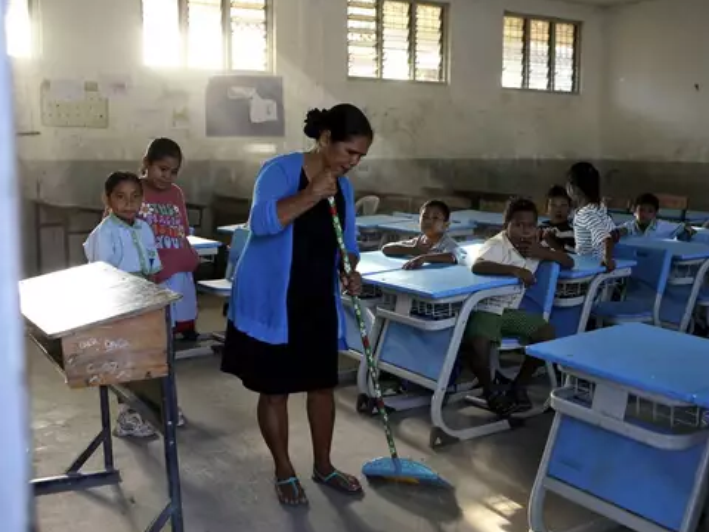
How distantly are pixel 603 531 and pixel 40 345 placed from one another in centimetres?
183

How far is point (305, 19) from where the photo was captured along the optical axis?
25.3 ft

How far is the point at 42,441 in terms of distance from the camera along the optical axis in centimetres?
342

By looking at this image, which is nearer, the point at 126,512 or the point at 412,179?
the point at 126,512

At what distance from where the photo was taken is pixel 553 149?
9.67 m

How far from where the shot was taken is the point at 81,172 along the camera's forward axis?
22.3ft

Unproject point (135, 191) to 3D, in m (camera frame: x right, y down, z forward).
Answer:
(-0.88, -0.30, 3.39)

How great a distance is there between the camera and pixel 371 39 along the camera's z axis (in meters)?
8.30

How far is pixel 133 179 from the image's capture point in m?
3.40

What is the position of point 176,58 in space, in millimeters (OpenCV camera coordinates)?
(-1505, -1760, 7161)

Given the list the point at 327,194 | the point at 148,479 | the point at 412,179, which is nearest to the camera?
the point at 327,194

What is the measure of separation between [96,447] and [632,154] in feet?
26.9

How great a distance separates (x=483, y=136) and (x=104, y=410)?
6761 millimetres

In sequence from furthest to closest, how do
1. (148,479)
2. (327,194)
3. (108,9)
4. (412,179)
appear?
1. (412,179)
2. (108,9)
3. (148,479)
4. (327,194)

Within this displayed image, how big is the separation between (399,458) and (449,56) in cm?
643

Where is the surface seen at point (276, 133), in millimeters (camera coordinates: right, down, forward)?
(-710, -1215, 7713)

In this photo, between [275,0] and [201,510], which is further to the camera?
[275,0]

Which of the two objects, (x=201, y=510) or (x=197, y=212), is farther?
(x=197, y=212)

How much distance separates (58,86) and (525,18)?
5.20 m

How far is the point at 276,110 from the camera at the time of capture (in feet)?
25.2

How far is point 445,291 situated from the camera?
124 inches

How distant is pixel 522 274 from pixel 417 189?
5.24 meters

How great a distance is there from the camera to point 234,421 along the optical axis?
3.70 metres
